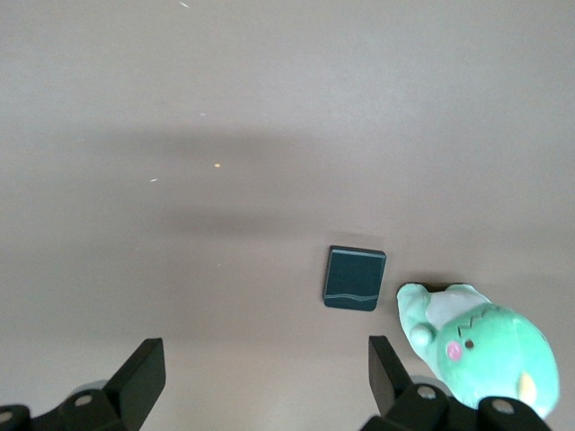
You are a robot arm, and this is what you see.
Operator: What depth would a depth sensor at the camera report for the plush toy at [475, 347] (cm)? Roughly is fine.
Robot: About 32 cm.
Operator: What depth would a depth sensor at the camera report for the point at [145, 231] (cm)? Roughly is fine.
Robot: About 45 cm.
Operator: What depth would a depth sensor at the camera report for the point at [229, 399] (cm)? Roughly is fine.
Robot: About 53 cm.
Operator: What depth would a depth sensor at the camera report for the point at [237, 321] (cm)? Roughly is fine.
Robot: About 49 cm.
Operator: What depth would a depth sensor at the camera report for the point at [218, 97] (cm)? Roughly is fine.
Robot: About 41 cm.
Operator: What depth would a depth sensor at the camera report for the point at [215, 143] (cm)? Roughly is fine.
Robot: About 42 cm.
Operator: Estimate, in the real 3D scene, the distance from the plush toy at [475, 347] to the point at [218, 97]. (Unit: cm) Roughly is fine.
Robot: About 37 cm.
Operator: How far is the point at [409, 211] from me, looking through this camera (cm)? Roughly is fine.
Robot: About 44 cm.
